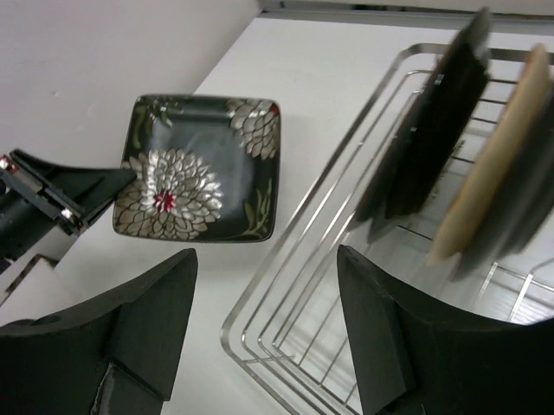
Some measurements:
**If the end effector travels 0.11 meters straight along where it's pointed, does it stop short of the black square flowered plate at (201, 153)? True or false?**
True.

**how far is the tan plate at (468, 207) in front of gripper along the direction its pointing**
0.059 meters.

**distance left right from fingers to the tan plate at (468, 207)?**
Right: 0.127 meters.

